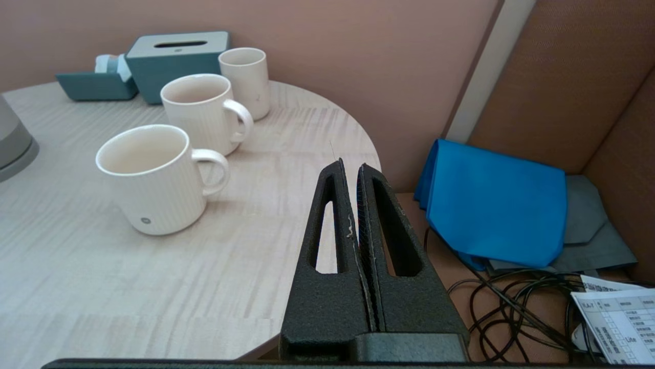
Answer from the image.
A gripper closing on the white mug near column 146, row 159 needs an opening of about 9.6 cm.
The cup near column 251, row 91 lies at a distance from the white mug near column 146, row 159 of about 20.8 cm.
